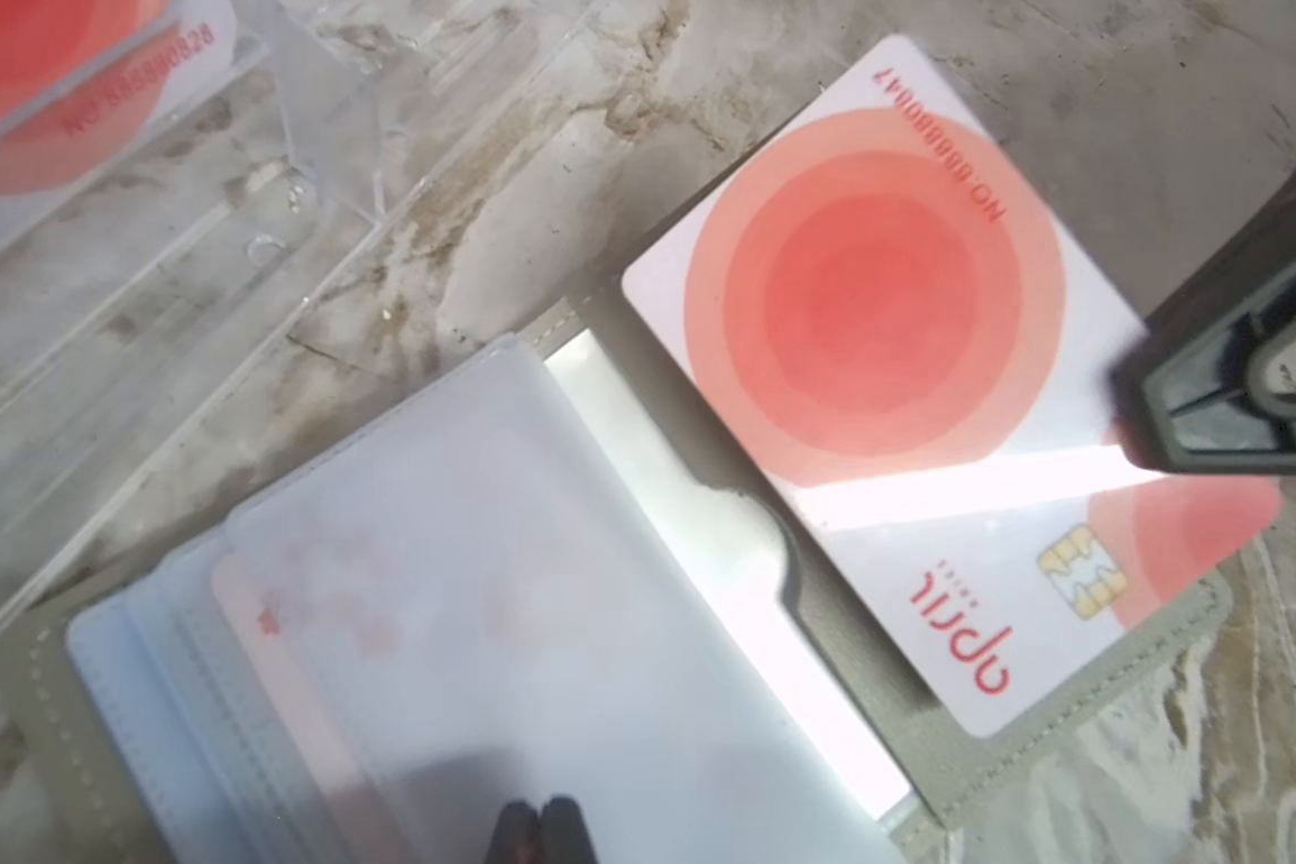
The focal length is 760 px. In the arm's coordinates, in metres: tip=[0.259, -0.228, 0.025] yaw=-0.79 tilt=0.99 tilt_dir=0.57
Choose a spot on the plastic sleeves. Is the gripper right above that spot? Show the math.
Plastic sleeves: at (524, 598)
Where the gripper would land: (505, 841)
Error right in the picture: about -0.001 m
Error up in the picture: about 0.029 m
Picture right, in the arm's axes = (cos(yaw), sin(yaw)) = (cos(-0.79), sin(-0.79)) = (0.704, -0.710)
Picture up, in the arm's axes = (-sin(yaw), cos(yaw)) = (0.710, 0.704)
Move = error right * picture right + error up * picture up = -0.001 * (0.704, -0.710) + 0.029 * (0.710, 0.704) = (0.020, 0.021) m
Goal = tip + move = (0.259, -0.228) + (0.020, 0.021) = (0.279, -0.207) m
Length of the move = sqrt(0.020^2 + 0.021^2) = 0.029 m
Lined up (within 0.02 m)? 0.029 >= 0.02, so no
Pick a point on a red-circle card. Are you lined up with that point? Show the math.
Red-circle card: at (874, 297)
Where the gripper would land: (505, 841)
Error right in the picture: about 0.044 m
Error up in the picture: about 0.067 m
Picture right, in the arm's axes = (cos(yaw), sin(yaw)) = (cos(-0.79), sin(-0.79)) = (0.704, -0.710)
Picture up, in the arm's axes = (-sin(yaw), cos(yaw)) = (0.710, 0.704)
Move = error right * picture right + error up * picture up = 0.044 * (0.704, -0.710) + 0.067 * (0.710, 0.704) = (0.079, 0.016) m
Goal = tip + move = (0.259, -0.228) + (0.079, 0.016) = (0.338, -0.212) m
Length of the move = sqrt(0.079^2 + 0.016^2) = 0.081 m
Lined up (within 0.02 m)? 0.081 >= 0.02, so no
